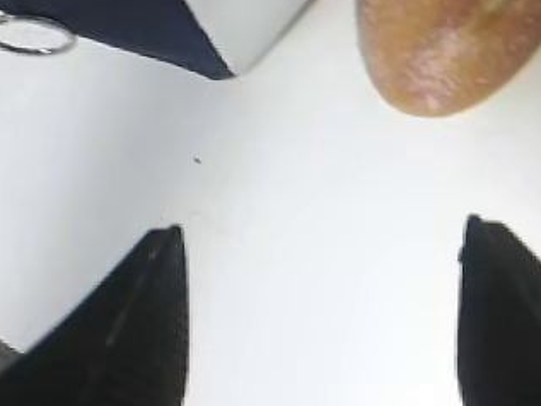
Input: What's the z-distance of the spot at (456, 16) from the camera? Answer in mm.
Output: roughly 219 mm
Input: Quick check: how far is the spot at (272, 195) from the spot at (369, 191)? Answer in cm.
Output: roughly 3.8 cm
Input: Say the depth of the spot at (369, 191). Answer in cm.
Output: roughly 29.1 cm
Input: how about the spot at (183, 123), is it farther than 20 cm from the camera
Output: yes
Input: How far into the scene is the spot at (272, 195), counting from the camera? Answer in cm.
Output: roughly 30.8 cm
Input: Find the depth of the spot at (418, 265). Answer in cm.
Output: roughly 28.5 cm
